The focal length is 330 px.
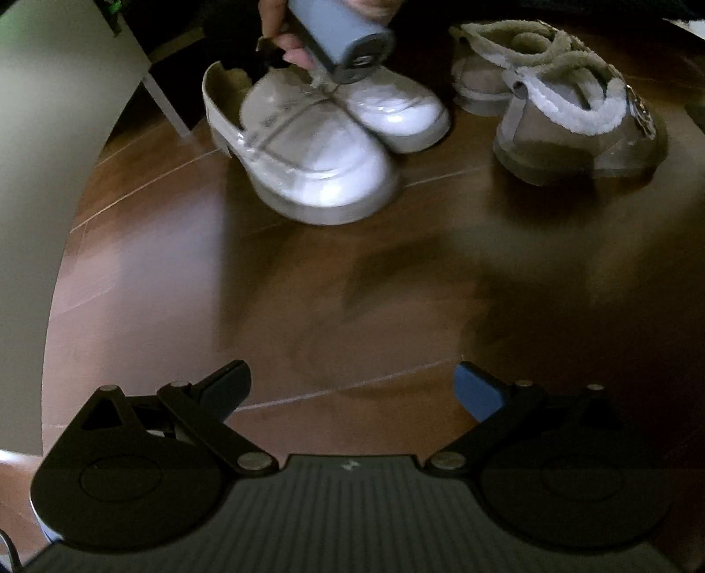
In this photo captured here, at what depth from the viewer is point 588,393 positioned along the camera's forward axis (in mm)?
77

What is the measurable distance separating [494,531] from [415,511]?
0.047 feet

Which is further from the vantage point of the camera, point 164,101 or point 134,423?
point 164,101

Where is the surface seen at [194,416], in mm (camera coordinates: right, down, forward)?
(-43, 34, 75)

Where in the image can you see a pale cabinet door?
(48, 146)

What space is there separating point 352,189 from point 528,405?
0.204 m

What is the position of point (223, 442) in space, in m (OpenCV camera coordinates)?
(-0.031, 0.036, 0.066)

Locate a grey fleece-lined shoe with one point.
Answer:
(576, 128)

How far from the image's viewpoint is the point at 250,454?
0.205ft

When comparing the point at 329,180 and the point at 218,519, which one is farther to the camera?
the point at 329,180

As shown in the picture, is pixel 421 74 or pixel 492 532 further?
pixel 421 74

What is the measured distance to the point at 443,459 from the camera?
0.060 m

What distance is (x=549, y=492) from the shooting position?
0.146 ft

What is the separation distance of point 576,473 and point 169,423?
10.7cm

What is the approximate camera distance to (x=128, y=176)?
0.371 meters

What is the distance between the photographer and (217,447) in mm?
64

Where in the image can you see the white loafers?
(317, 146)

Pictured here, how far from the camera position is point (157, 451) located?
5.7 centimetres

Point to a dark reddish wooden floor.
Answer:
(335, 308)

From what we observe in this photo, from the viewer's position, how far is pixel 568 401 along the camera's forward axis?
2.99 inches

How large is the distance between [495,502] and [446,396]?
0.570 feet
